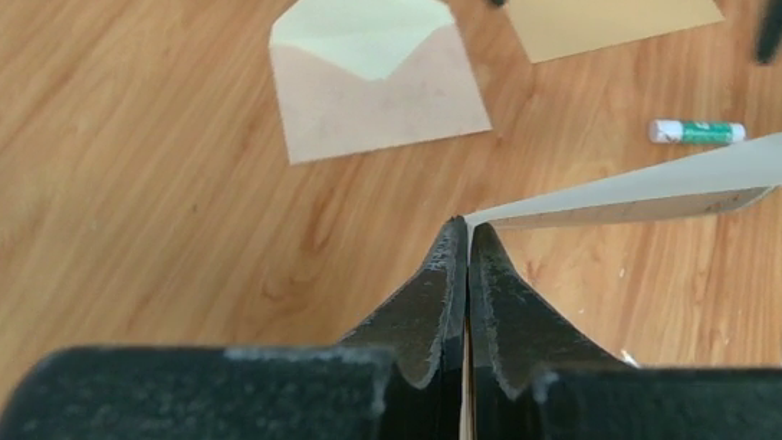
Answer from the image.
Operator: Am I, at my fingertips, closer than 6 in to the pinkish-tan paper envelope near <371, 68>? Write 1 for yes and 0 for no.
Robot: 0
Operator: remaining TCP advance to the glue stick near <667, 130>?
Robot: roughly 10.6 in
Operator: Give the horizontal offset in the image from the fingertips to the glue stick near <667, 130>.
Robot: 6.4 in to the right
